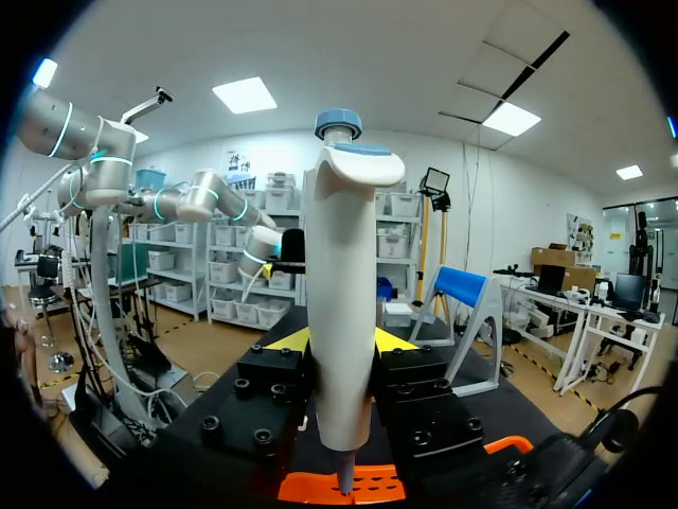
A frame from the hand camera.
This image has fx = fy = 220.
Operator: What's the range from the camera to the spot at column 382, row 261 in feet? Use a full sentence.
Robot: From the lens, the spot at column 382, row 261 is about 7.1 ft away.
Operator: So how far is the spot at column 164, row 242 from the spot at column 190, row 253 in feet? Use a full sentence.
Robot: The vector from the spot at column 164, row 242 to the spot at column 190, row 253 has a length of 1.7 ft.
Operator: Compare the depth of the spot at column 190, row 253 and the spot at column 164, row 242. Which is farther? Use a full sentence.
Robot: Between the spot at column 190, row 253 and the spot at column 164, row 242, the more distant from the lens is the spot at column 190, row 253.
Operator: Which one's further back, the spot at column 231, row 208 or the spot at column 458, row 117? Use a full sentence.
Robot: Ranking the spot at column 231, row 208 and the spot at column 458, row 117 by depth, the farther comes out as the spot at column 458, row 117.
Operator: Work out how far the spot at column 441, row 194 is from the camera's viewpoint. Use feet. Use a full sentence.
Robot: The spot at column 441, row 194 has a depth from the camera of 6.7 ft.
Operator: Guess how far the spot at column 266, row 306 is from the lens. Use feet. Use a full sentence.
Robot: Relative to the camera, the spot at column 266, row 306 sits at a depth of 7.6 ft.
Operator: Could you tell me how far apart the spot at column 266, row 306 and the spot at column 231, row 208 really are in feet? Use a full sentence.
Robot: distance from the spot at column 266, row 306 to the spot at column 231, row 208 is roughly 5.7 ft
